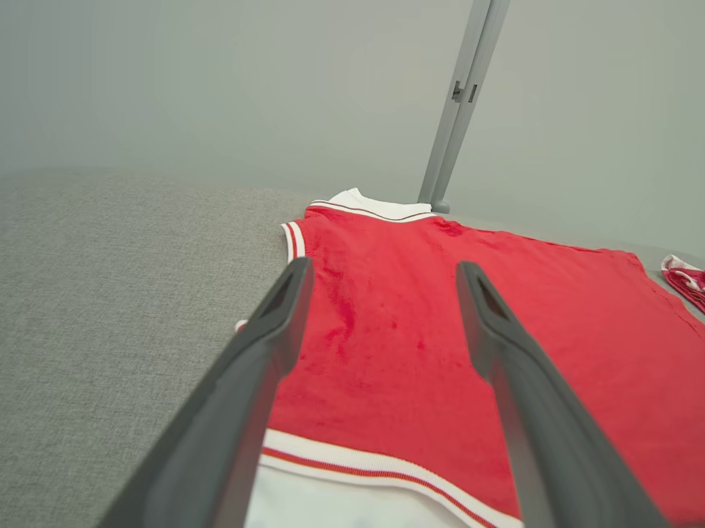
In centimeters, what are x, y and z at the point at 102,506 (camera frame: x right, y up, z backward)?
(-11.0, -10.7, -16.0)

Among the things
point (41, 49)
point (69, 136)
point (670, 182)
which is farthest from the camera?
point (670, 182)

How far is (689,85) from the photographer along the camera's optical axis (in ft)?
2.211

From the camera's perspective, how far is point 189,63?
60.3cm

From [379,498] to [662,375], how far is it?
256 millimetres

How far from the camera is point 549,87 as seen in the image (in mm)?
667

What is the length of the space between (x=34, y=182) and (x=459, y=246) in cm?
44.6

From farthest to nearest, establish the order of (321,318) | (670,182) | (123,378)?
(670,182) → (321,318) → (123,378)

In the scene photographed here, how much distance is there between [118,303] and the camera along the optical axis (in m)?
0.245

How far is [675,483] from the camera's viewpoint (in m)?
0.203

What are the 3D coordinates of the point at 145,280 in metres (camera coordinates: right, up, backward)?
(-0.149, -0.012, -0.266)

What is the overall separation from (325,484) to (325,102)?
0.628 metres

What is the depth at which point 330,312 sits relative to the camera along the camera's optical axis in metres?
0.264

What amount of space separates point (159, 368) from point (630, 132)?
95.2 centimetres

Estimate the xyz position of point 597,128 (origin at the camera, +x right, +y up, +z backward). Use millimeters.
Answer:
(525, 291, -720)

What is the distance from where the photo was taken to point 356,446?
0.191 meters

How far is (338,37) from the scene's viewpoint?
59.2 centimetres

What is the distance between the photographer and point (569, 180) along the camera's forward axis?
0.789 metres

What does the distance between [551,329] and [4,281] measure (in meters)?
0.406

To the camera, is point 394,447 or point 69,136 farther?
point 69,136

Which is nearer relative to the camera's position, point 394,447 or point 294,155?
point 394,447

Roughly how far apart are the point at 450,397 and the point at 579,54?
0.736 meters

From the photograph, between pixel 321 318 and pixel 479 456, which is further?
pixel 321 318
